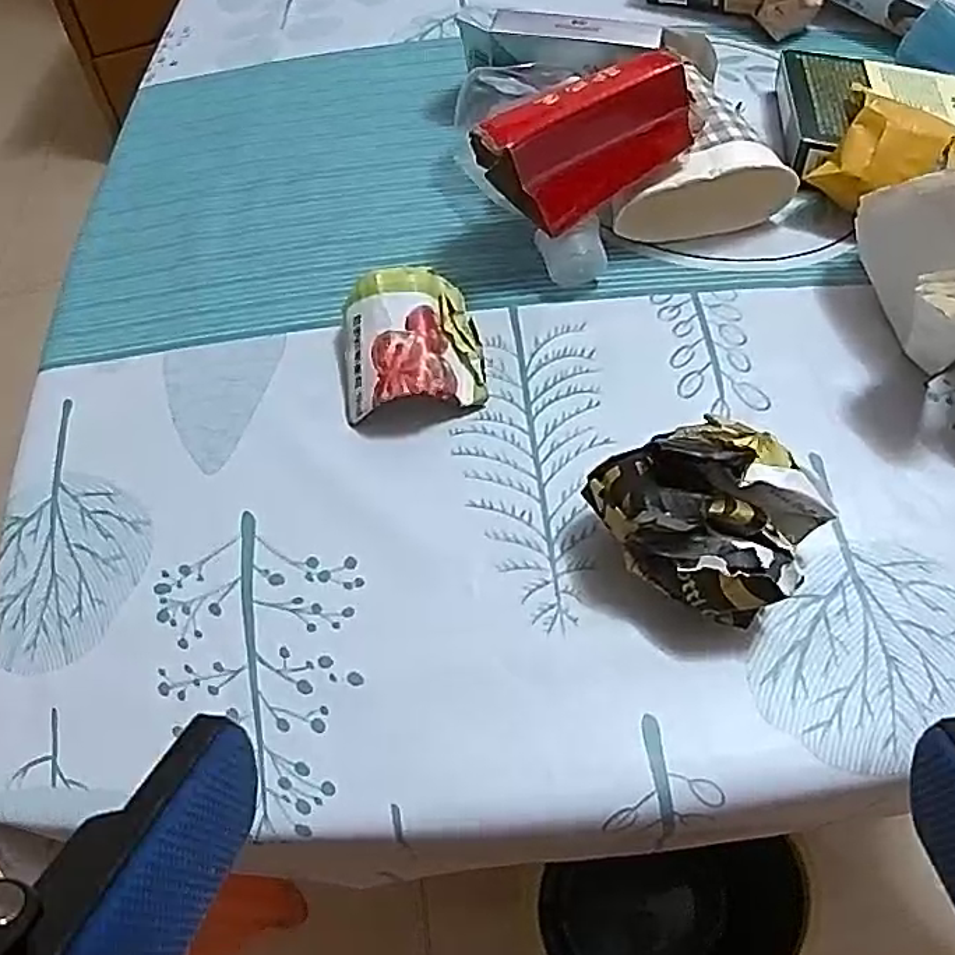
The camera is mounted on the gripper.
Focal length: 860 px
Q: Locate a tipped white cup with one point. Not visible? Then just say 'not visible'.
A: (702, 198)
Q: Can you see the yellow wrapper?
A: yes
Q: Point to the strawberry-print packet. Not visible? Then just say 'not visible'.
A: (409, 352)
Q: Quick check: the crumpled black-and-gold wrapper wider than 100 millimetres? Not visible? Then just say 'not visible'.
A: no
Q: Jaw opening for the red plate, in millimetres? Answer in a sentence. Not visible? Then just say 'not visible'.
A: not visible
